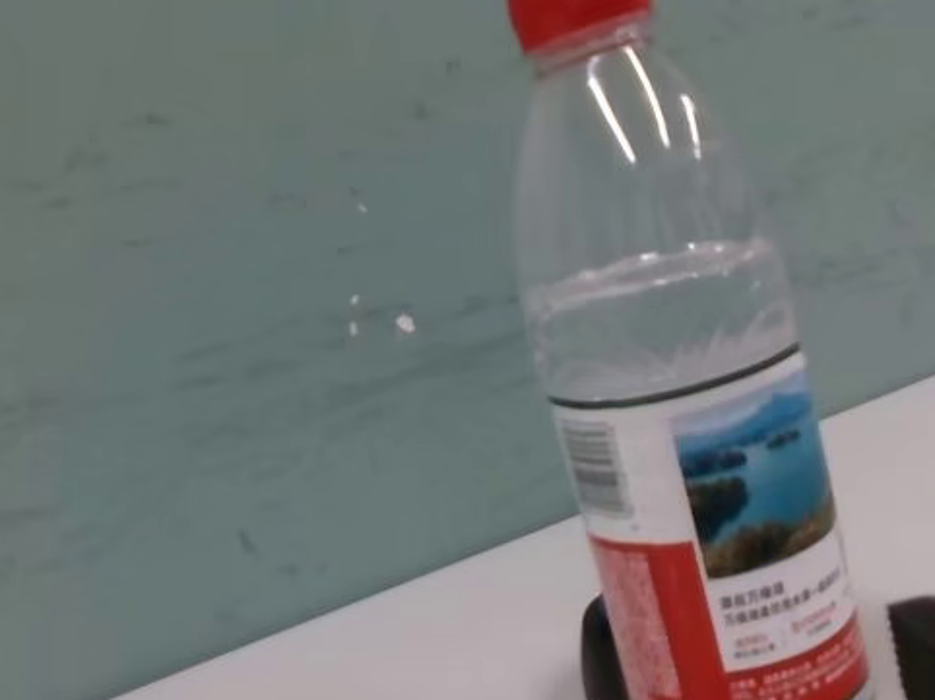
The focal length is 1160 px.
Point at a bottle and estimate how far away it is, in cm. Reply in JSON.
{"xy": [660, 320], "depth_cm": 26.5}
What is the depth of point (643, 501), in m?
0.279
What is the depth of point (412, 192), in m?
0.558
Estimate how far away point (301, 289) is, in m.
0.546
